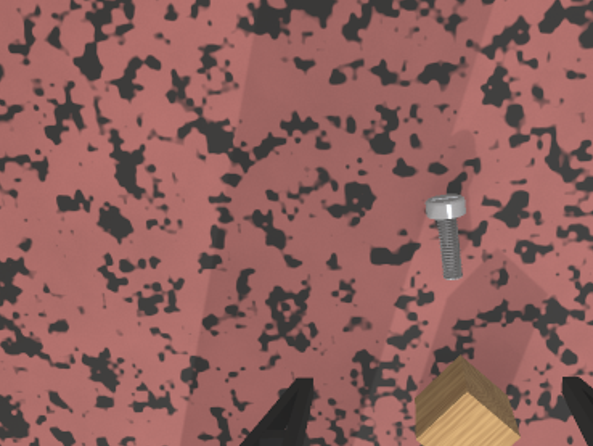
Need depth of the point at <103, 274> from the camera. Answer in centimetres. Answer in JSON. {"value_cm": 24.9}
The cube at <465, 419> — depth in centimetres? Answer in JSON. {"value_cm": 20.3}
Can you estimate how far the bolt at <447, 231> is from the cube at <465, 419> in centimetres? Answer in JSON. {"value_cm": 7.2}
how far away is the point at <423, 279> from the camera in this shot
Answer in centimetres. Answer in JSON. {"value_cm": 22.2}
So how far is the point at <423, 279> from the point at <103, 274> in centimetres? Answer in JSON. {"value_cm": 13.5}
